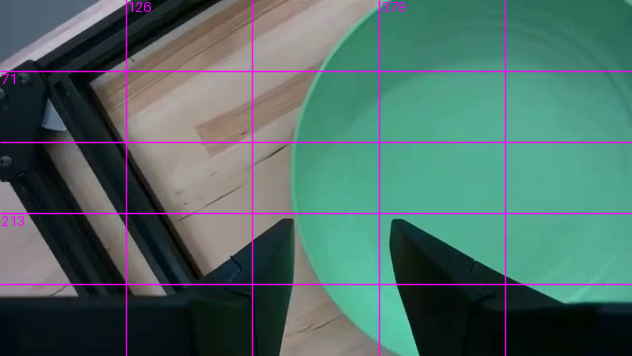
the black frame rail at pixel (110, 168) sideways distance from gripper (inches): left 6.4
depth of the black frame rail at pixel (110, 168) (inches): 9.1
